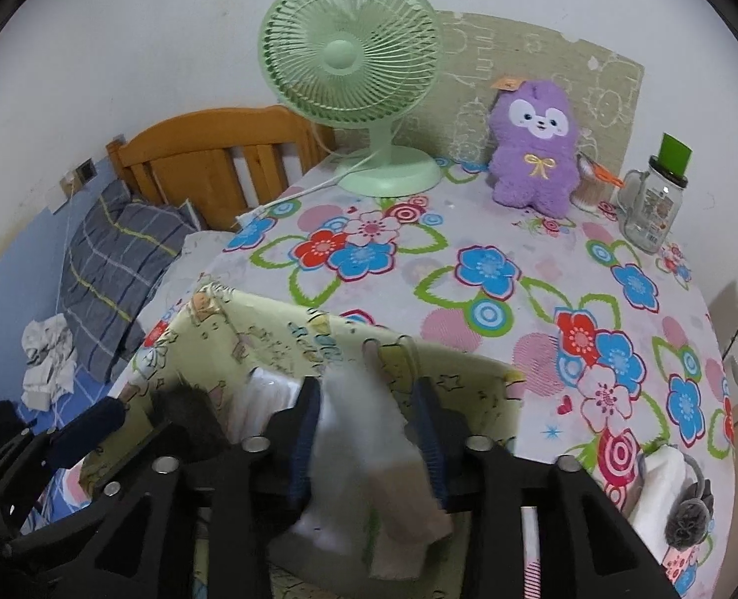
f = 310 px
Nearer to camera: the spot at 588,319, or the spot at 284,181? Use a full sentence. -> Between the spot at 588,319 and the spot at 284,181, the one that comes first in depth is the spot at 588,319.
Give an estimate of the distance between the spot at 591,382 and the spot at 613,228. A rough figure will do. Use a full sentence. -> Measured in 3D, the distance from the spot at 591,382 to the spot at 613,228 is 31 cm.
Looking at this photo, what's the depth of the spot at 613,228? A rough figure will do. Use a full sentence. -> From where the picture was taken, the spot at 613,228 is about 37 cm away.
Between the spot at 591,382 and the spot at 231,194, what's closest to the camera? Use a full sentence. -> Between the spot at 591,382 and the spot at 231,194, the one closer to the camera is the spot at 591,382.
How far off is the spot at 510,245 from whoever took this picture? A rough figure will do. Use a full sentence. -> The camera is separated from the spot at 510,245 by 34 cm.
Is the gap between the camera and the spot at 406,215 smaller than 19 cm? Reply YES or NO. -> NO.
Please compute the straight-line distance between the spot at 510,245 and the spot at 406,215. A rough figure will do. Use a full sentence. -> Between the spot at 510,245 and the spot at 406,215, the distance is 14 cm.
